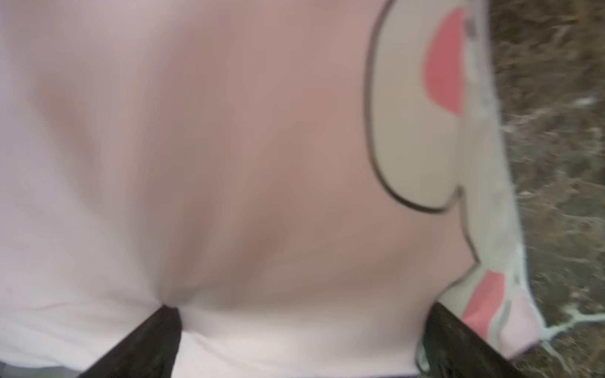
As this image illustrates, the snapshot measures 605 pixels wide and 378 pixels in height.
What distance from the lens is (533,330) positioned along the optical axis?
0.667ft

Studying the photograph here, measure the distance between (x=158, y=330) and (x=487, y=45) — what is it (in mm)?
213

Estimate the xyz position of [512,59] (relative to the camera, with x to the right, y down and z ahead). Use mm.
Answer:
(128, -74, 149)

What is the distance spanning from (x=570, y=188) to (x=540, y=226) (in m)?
0.03

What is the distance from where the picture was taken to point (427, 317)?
9.3cm

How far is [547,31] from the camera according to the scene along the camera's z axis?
0.14 metres

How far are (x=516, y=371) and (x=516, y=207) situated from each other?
0.15 metres

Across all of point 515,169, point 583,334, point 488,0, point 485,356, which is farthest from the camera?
point 583,334

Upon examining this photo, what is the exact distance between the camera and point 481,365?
0.228ft

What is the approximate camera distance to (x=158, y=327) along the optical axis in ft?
0.27

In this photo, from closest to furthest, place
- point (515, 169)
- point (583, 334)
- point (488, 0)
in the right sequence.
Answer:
point (488, 0) → point (515, 169) → point (583, 334)

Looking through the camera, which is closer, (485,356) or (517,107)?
(485,356)

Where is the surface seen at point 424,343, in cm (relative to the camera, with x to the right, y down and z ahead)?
(4.6, 5.4, 9.7)

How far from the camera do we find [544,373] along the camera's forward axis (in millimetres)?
218

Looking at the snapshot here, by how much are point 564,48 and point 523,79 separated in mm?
25

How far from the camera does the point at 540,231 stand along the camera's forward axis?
0.18 meters

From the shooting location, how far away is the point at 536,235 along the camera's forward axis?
182mm

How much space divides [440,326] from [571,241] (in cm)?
17.4

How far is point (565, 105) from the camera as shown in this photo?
0.505 feet

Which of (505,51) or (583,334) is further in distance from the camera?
(583,334)

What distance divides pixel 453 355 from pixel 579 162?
0.17m

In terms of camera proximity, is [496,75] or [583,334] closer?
[496,75]

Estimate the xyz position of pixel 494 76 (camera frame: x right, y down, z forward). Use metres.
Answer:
(0.120, -0.066, 0.154)
